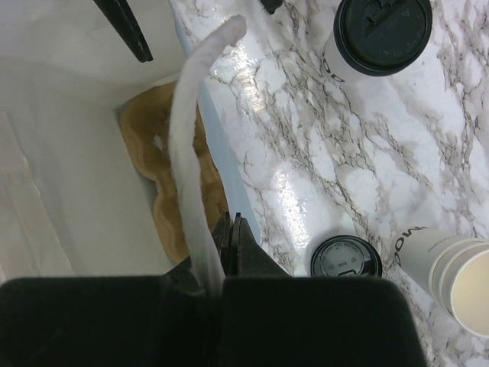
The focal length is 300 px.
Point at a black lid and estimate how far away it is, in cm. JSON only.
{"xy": [380, 34], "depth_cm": 27.2}
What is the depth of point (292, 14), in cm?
38.0
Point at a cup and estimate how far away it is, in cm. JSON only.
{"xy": [448, 264], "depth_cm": 28.8}
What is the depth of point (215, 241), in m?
0.112
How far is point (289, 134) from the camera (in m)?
0.397
